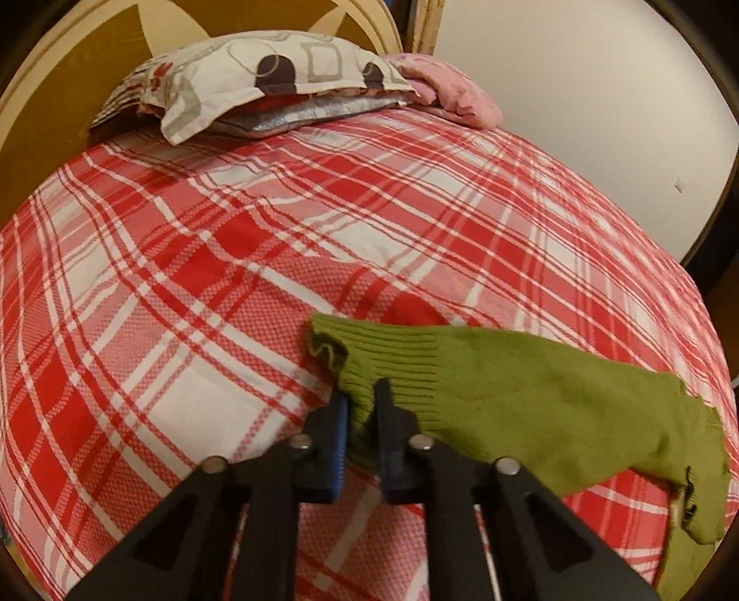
Q1. So how far away from us is the pink cloth at pixel [453, 93] in this picture?
[A] 345 millimeters
[B] 575 millimeters
A1. [B]

Q2. Can you see whether the spot at pixel [136, 431] or the spot at pixel [578, 329] is farther from the camera?
[A] the spot at pixel [136, 431]
[B] the spot at pixel [578, 329]
A2. [B]

Q3. Say whether the spot at pixel [210, 480] sits closer to the lens than the spot at pixel [303, 249] does.
[A] Yes
[B] No
A3. [A]

Q4. In terms of depth, which comes first from the camera: the spot at pixel [119, 314] or the spot at pixel [274, 460]?
[A] the spot at pixel [274, 460]
[B] the spot at pixel [119, 314]
A4. [A]

Q5. Can you tell how far the spot at pixel [468, 174] is from the camera?
[A] 324 millimeters
[B] 586 millimeters
A5. [A]

Q6. What distance is there between the spot at pixel [468, 174] and the spot at pixel [119, 314]?
[A] 100 millimeters
[B] 395 millimeters
[C] 199 millimeters
A6. [B]

